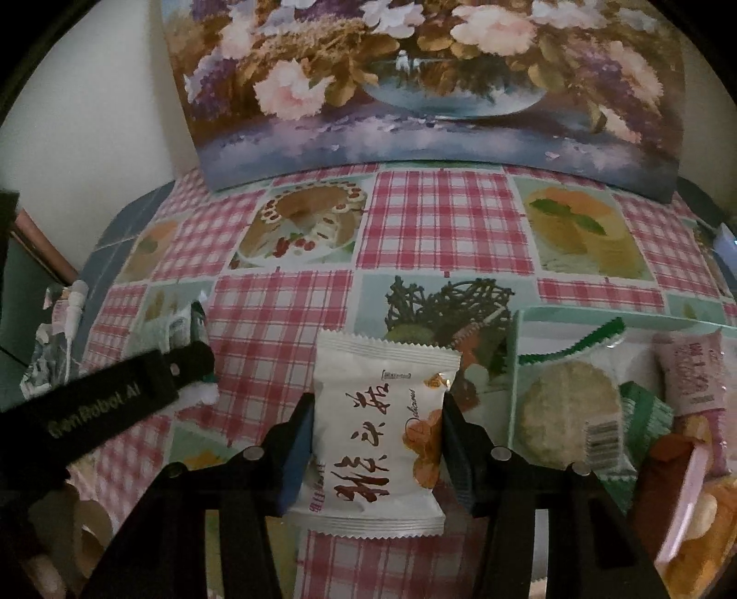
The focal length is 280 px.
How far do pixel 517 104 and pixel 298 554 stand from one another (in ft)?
1.215

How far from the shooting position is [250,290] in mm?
202

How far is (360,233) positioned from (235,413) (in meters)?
0.154

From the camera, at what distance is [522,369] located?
0.408 ft

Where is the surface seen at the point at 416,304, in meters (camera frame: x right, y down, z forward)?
(0.026, -0.012, 0.170)

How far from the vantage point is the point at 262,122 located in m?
0.229

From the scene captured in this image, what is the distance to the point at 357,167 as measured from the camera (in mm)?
256

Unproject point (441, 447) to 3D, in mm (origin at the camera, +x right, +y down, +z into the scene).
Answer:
(27, 48, 101)

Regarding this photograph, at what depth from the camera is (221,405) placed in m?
0.162

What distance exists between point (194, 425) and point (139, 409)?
4.61 inches

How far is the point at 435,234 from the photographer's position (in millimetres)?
193

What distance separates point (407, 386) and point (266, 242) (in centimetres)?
18.2

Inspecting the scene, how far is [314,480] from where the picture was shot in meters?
0.095

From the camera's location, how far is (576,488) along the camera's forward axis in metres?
0.053

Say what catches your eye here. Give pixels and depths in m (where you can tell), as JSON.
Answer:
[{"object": "large flower painting", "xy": [415, 92], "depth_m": 0.190}, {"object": "white snack packet", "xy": [378, 433], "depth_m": 0.100}, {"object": "round rice cracker packet", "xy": [567, 415], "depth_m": 0.096}, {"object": "pink packet", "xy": [691, 373]}, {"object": "pale green box", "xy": [518, 369]}]

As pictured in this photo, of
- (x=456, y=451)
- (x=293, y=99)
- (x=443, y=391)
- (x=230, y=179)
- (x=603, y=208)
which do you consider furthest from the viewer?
(x=230, y=179)

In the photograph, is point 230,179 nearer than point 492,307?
No
